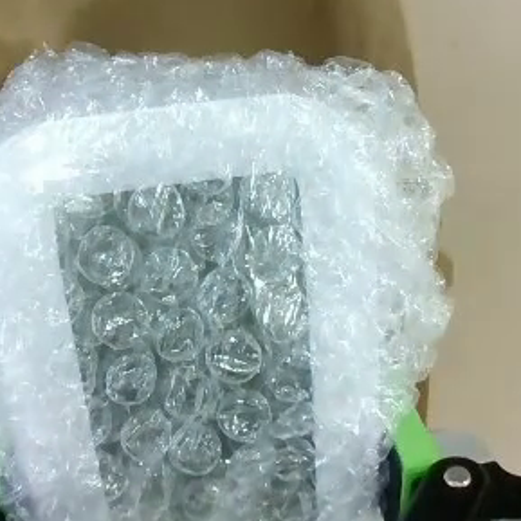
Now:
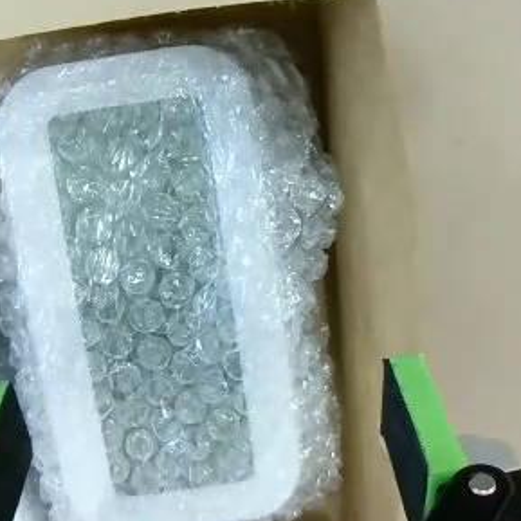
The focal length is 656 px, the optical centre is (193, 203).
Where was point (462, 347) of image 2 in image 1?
[475, 239]
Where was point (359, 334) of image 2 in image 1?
hidden
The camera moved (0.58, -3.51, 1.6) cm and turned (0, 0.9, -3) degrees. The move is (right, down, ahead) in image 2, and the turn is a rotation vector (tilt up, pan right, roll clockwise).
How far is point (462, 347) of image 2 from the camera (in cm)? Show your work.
In image 1: (475, 239)
Lens distortion: too large to triangulate
Depth ≈ 23.6 cm
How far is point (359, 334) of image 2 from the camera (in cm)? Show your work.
In image 1: hidden, so can't triangulate
Depth ≈ 19.0 cm
